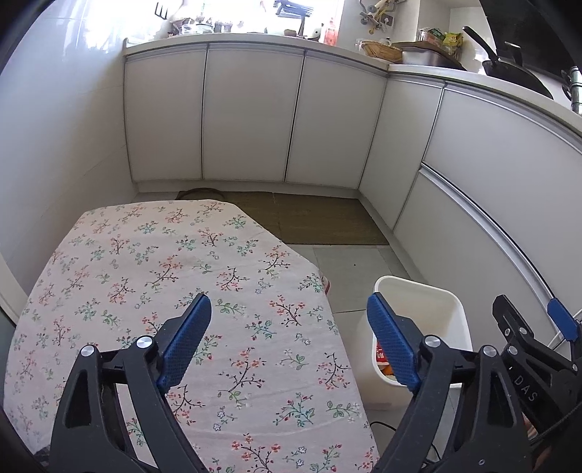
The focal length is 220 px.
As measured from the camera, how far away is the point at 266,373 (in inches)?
9.59

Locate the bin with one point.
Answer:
(418, 302)

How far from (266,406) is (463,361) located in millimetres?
237

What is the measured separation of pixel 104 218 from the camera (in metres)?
0.406

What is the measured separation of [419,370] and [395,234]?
86.2 cm

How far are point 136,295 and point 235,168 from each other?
0.807 metres

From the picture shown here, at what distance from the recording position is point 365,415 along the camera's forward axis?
0.206 meters

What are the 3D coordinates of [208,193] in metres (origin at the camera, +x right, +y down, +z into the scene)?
(-0.403, -0.220, 1.035)

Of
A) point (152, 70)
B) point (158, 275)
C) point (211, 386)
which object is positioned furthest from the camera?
point (152, 70)

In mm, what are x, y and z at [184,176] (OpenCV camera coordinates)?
(-507, -294, 958)

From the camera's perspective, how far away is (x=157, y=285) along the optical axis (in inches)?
12.40

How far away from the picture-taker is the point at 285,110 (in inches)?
33.04

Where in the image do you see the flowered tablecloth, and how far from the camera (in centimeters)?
(174, 276), 33.8 centimeters

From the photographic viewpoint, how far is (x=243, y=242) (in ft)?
1.419

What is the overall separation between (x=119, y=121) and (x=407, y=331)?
3.743ft

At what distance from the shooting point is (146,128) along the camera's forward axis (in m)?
0.761

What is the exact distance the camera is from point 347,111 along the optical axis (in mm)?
868

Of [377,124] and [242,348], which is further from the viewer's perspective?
[377,124]

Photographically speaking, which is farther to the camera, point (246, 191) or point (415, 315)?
point (246, 191)
